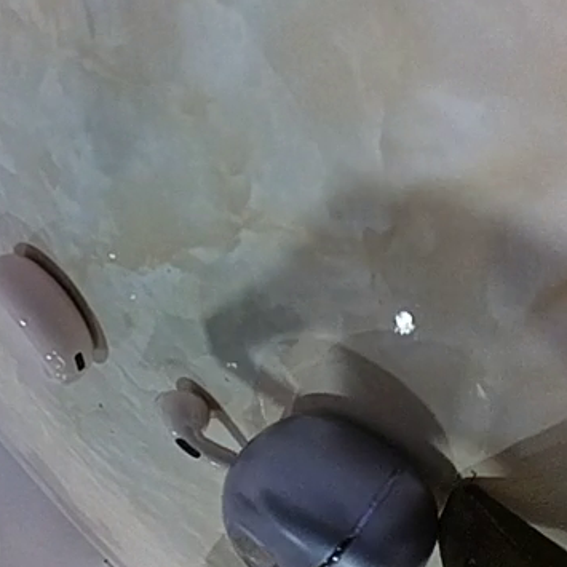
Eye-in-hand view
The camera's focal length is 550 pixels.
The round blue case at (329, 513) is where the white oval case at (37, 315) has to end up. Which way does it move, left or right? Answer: right
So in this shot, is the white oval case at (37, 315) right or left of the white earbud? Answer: left
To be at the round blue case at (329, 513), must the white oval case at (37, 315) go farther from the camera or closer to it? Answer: closer
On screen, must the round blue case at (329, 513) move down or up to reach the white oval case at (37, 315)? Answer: up
